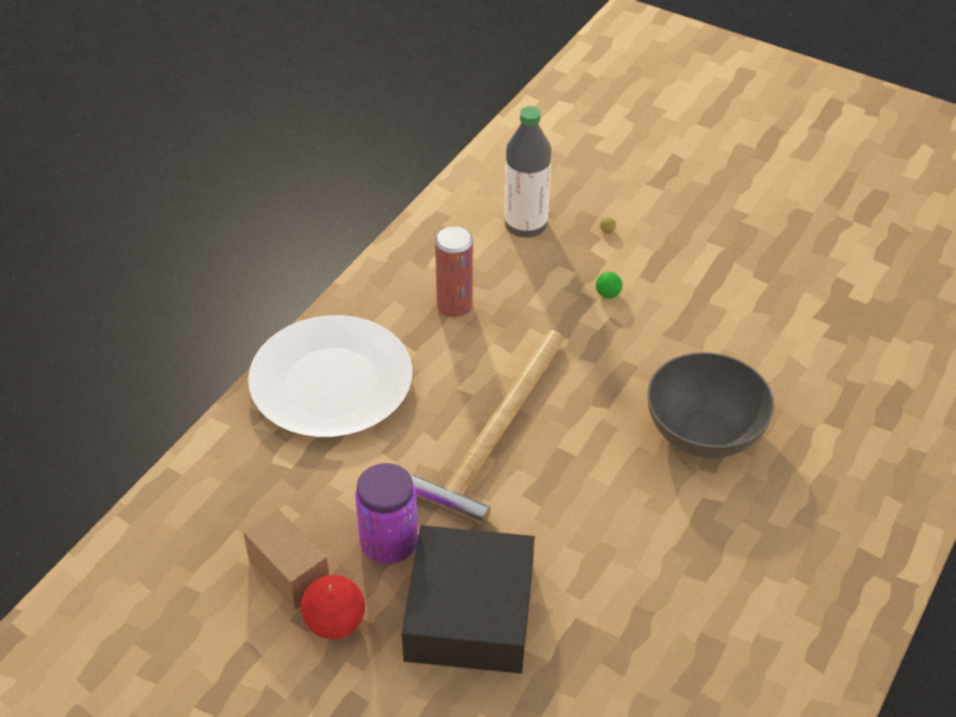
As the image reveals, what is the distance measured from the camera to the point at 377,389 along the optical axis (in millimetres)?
1843

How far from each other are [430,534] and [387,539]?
0.170 feet

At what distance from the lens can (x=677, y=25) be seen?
8.052ft

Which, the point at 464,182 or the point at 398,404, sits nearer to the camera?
the point at 398,404

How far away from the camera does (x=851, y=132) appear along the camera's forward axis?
88.28 inches

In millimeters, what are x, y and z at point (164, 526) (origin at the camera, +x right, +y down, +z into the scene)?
(-395, 211, 1692)

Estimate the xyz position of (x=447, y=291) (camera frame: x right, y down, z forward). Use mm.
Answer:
(-43, -95, 1905)

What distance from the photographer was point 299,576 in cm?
157.1

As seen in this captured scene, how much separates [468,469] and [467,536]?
0.450ft

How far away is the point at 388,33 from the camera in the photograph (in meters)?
3.532

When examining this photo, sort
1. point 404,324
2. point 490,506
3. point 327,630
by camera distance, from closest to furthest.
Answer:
point 327,630
point 490,506
point 404,324

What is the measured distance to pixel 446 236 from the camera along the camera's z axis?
1.863m

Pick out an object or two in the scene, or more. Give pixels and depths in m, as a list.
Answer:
- ball (608, 224): 2.050 m
- box (285, 556): 1.589 m

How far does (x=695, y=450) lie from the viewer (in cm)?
171.2

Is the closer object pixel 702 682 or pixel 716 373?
pixel 702 682

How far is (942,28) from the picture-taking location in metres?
3.556

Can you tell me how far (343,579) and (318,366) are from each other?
39.9cm

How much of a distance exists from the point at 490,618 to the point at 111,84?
2291 millimetres
